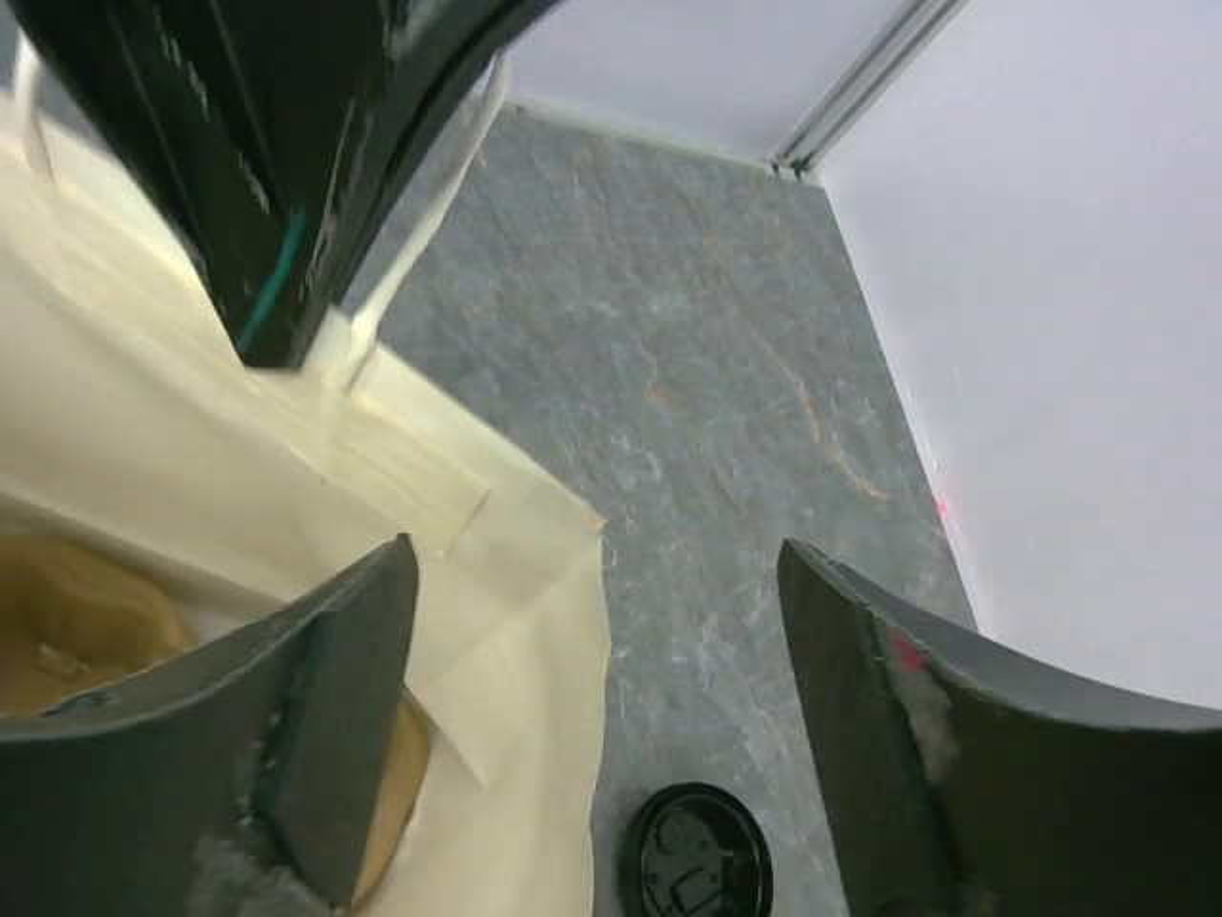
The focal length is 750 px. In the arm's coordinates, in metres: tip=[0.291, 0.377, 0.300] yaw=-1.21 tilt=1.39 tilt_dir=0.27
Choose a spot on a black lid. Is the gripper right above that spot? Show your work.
Black lid: at (694, 854)
Where the gripper would land: (341, 745)
Offset right in the picture ≈ 0.196 m
Offset up in the picture ≈ -0.048 m
Picture right, in the arm's axes = (cos(yaw), sin(yaw)) = (cos(-1.21), sin(-1.21)) = (0.353, -0.936)
Picture up, in the arm's axes = (-sin(yaw), cos(yaw)) = (0.936, 0.353)
Move = offset right × picture right + offset up × picture up = 0.196 × (0.353, -0.936) + (-0.048) × (0.936, 0.353) = (0.024, -0.200) m
Goal = tip + move = (0.291, 0.377) + (0.024, -0.200) = (0.315, 0.177) m
Distance to move = √(0.024² + (-0.200)²) = 0.201 m
Lined up (within 0.02 m)? 0.201 ≥ 0.02, so no
